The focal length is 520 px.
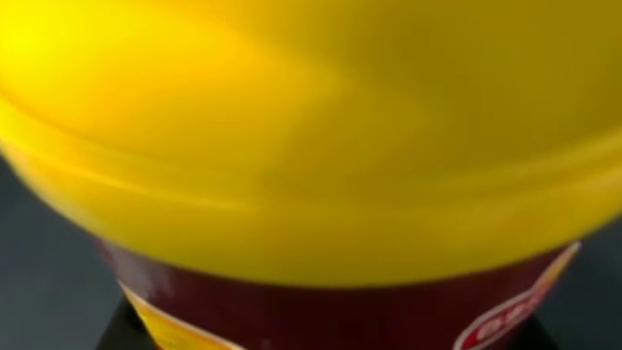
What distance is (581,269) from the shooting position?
0.293m

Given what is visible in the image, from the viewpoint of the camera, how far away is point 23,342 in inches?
10.37

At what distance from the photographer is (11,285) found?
28.5cm

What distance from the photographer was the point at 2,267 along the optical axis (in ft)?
0.958

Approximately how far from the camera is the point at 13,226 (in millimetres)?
310
